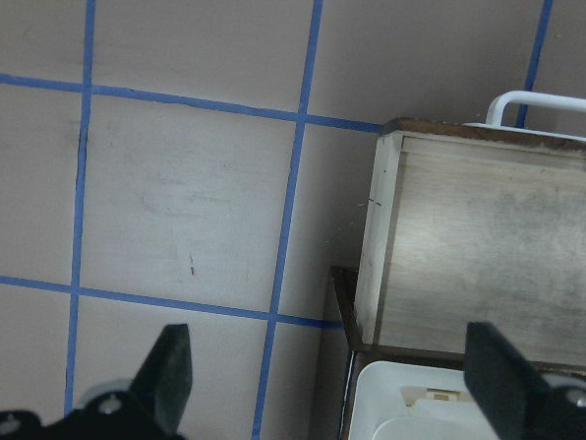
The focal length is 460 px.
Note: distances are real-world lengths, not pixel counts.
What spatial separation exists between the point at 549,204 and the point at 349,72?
0.784 ft

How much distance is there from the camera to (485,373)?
0.422 feet

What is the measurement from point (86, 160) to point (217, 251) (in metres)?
0.180

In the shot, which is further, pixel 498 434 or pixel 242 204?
pixel 242 204

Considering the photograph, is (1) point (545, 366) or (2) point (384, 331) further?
(2) point (384, 331)

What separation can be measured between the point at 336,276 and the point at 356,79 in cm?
21.6

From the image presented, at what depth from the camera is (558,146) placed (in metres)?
0.329

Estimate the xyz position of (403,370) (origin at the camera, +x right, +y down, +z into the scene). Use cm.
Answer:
(7.7, 10.5, 32.0)

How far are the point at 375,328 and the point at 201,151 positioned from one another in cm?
26.8

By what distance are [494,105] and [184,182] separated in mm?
329

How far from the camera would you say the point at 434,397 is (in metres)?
0.297

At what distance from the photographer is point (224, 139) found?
1.682 ft

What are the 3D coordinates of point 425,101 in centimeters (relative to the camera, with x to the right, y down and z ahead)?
(14.5, -12.9, 50.2)

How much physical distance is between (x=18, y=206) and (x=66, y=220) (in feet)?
0.189

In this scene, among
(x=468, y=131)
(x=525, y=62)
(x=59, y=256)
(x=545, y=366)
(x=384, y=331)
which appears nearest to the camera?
(x=468, y=131)

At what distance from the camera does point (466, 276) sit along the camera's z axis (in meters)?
0.407

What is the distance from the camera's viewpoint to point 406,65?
19.48 inches

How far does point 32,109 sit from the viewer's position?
51.0 centimetres

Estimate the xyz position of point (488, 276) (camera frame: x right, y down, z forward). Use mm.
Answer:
(173, 50, 407)

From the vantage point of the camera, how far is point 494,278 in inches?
16.03

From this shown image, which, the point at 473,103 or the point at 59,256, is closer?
the point at 473,103

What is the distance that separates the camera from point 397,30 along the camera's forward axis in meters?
0.488

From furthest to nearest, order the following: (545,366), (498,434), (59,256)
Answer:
1. (59,256)
2. (545,366)
3. (498,434)
